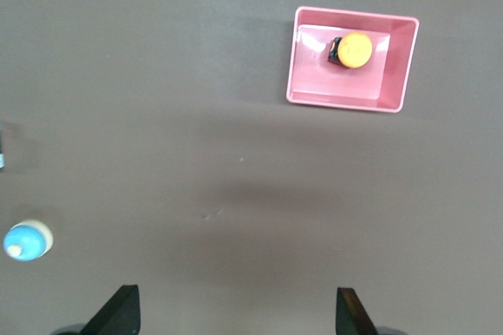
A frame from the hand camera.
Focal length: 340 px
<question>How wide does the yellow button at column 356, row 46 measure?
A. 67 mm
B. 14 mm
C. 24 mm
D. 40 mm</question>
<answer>D. 40 mm</answer>
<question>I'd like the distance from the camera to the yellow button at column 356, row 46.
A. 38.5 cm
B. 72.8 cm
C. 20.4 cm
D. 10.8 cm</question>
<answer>A. 38.5 cm</answer>
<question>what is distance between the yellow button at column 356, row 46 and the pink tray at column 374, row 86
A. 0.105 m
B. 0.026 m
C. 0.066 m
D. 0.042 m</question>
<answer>A. 0.105 m</answer>
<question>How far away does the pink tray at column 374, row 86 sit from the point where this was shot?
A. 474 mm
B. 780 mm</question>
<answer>A. 474 mm</answer>
